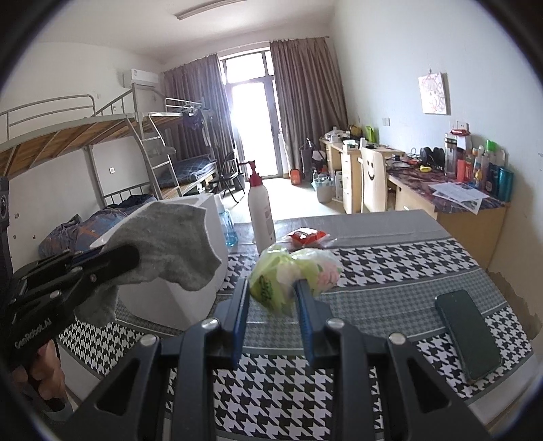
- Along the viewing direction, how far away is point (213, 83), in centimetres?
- 299.5 cm
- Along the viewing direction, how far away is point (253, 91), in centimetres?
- 320.8 cm
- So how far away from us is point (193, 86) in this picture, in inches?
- 118.8 in
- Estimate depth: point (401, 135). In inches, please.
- 58.6 in
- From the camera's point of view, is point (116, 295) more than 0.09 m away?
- yes
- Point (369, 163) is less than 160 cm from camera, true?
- yes
